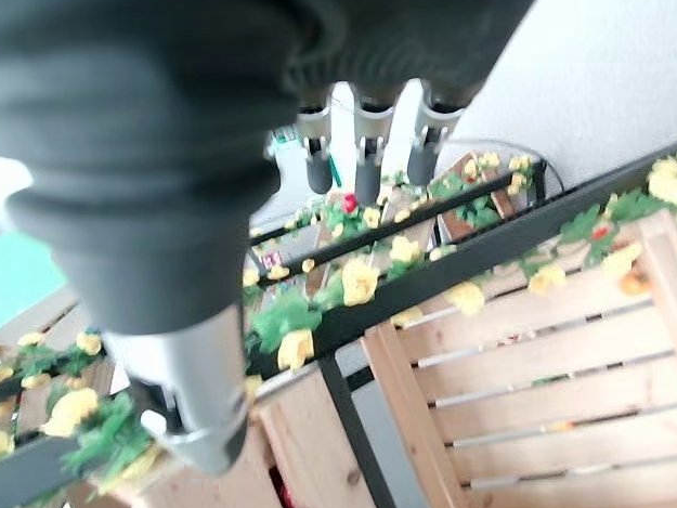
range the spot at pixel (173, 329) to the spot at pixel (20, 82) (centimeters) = 4.1
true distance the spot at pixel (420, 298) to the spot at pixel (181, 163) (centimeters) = 28.0
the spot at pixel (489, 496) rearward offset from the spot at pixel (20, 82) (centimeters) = 60.2
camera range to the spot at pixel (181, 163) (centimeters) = 4.9
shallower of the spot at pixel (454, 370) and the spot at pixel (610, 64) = spot at pixel (454, 370)
